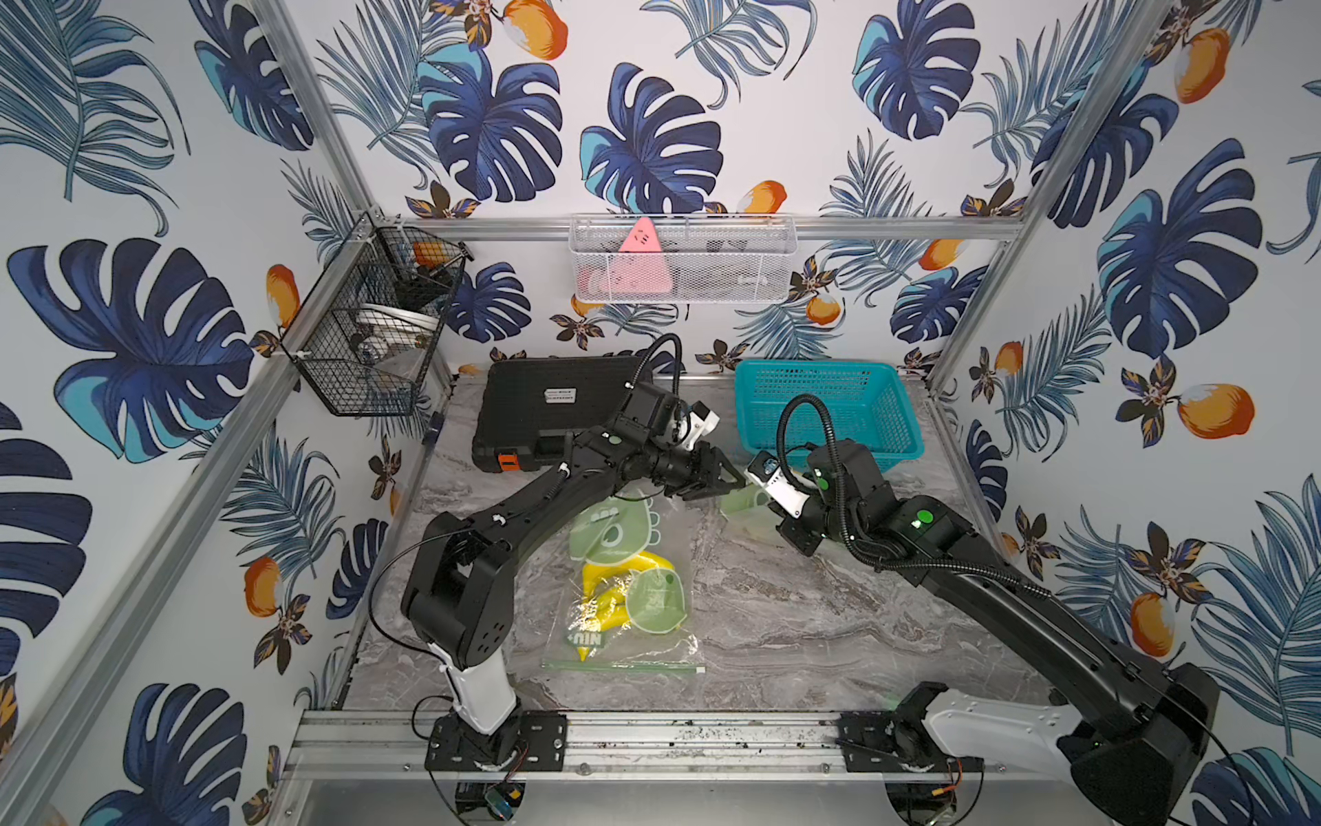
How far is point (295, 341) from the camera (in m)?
0.736
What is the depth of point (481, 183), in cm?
90.3
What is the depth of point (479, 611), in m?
0.463
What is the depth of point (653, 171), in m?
0.889
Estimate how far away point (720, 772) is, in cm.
74.6
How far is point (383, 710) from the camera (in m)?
0.796
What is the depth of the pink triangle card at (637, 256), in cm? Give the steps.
Edge pixels: (637, 219), (637, 294)
Actual size ≈ 12.8 cm
Size in pixels = 294 − 219 = 75 px
Focal length ≈ 510 px
Distance = focal length × actual size / size in pixels = 510 × 12.8 / 75 = 87.0 cm
